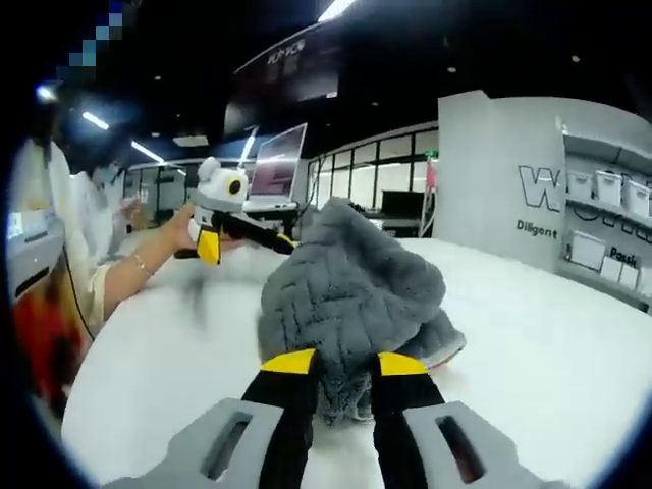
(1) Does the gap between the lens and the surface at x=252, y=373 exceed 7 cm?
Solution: yes
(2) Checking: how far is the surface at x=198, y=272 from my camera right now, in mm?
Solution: The depth is 384 mm.
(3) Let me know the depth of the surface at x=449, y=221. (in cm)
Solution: Looks like 243.0 cm.
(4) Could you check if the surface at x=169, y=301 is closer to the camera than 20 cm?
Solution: no
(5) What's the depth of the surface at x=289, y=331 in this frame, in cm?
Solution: It's 15.1 cm away.
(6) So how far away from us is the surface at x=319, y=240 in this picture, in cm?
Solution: Roughly 17.5 cm.
